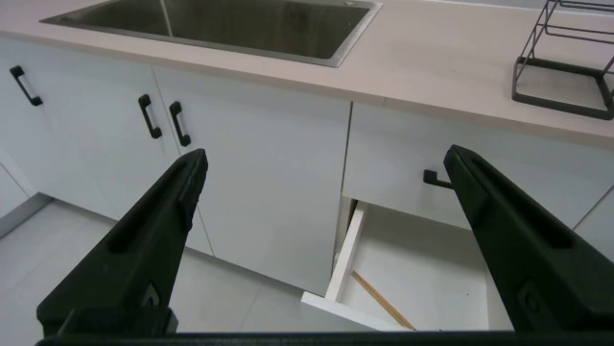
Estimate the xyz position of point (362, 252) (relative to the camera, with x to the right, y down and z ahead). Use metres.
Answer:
(0.131, 0.173, 0.722)

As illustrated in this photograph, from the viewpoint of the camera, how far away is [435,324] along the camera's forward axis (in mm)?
614

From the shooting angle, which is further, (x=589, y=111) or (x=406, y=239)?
(x=406, y=239)

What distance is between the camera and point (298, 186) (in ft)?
2.11

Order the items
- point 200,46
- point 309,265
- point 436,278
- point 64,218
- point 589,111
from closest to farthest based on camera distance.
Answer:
1. point 589,111
2. point 200,46
3. point 436,278
4. point 309,265
5. point 64,218

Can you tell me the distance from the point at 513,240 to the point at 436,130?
1.345ft

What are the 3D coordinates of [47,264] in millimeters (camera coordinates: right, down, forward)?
(-870, 292, 1039)

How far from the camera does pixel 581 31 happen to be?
0.70 m

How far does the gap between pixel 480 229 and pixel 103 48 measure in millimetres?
685

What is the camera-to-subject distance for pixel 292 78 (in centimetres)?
48.1

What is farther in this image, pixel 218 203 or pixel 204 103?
pixel 218 203

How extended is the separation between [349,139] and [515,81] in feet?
0.86

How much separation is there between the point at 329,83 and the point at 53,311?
452 mm

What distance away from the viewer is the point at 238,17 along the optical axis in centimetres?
89.9

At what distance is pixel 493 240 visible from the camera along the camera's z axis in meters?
0.10

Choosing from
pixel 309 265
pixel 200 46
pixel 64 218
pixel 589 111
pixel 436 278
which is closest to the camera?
pixel 589 111

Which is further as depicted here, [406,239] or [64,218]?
[64,218]

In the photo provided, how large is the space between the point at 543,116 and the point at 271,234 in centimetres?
59.3

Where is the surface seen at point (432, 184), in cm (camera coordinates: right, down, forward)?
(20.6, 1.0, 50.4)

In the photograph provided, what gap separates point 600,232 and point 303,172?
1.614 ft

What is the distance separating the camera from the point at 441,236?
754 mm

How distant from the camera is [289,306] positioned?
936 millimetres

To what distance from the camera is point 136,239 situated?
83mm
